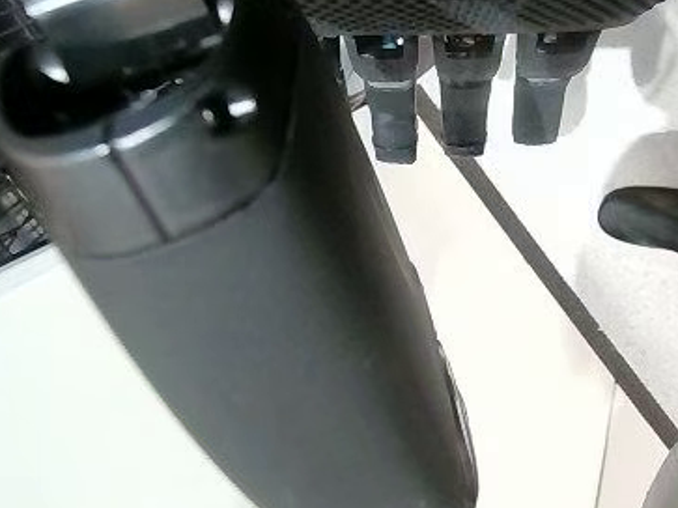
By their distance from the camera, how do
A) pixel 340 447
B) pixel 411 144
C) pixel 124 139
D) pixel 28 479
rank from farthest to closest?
pixel 28 479 > pixel 411 144 > pixel 340 447 > pixel 124 139

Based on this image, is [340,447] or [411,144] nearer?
[340,447]

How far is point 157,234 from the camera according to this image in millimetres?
54

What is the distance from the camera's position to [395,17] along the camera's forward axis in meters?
0.079

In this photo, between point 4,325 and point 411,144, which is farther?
point 4,325

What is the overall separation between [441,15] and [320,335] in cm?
4.8

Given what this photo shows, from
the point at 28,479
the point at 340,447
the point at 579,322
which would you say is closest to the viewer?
the point at 340,447

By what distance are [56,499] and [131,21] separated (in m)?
0.288

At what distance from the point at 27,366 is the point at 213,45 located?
30.0cm

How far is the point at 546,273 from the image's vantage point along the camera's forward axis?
718 mm

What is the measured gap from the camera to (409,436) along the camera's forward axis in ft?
0.253

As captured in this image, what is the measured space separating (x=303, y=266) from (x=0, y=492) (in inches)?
10.83

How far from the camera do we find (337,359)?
0.066 m

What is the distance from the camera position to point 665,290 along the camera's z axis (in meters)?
0.668

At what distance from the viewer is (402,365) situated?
2.86 inches

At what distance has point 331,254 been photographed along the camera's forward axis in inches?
2.39

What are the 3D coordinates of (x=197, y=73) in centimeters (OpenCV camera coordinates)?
(-1.2, -1.5, 5.0)

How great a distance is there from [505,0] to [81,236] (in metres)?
0.059

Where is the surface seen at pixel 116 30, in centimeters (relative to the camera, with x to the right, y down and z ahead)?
(-1.9, -2.0, 5.2)

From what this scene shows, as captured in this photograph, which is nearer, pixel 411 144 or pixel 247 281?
pixel 247 281

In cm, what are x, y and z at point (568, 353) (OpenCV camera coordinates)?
(30.7, 13.3, 72.3)

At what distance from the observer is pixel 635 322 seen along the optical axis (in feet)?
2.315

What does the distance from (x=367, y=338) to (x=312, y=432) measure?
1.4cm
